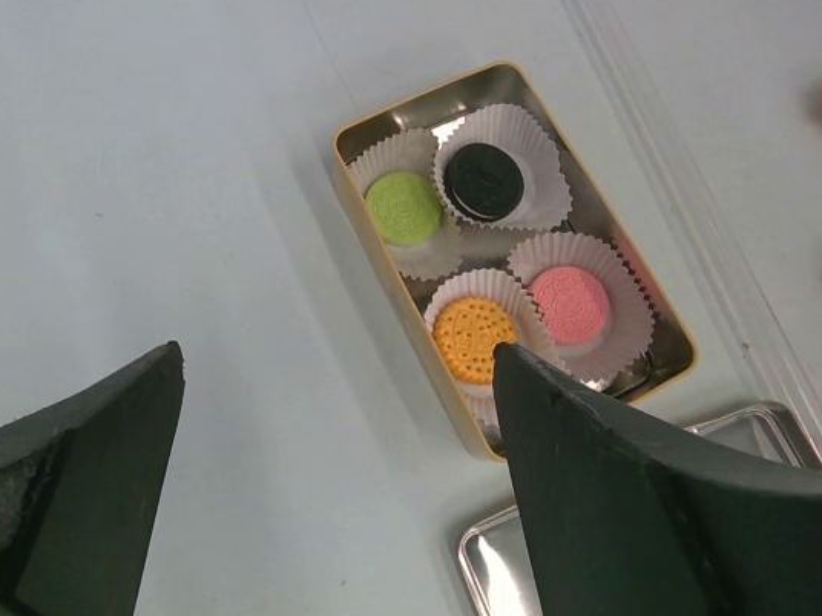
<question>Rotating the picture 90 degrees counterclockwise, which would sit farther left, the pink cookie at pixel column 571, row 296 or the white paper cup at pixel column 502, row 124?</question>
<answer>the white paper cup</answer>
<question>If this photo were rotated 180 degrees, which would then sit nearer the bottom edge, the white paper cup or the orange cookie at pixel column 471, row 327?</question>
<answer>the white paper cup</answer>
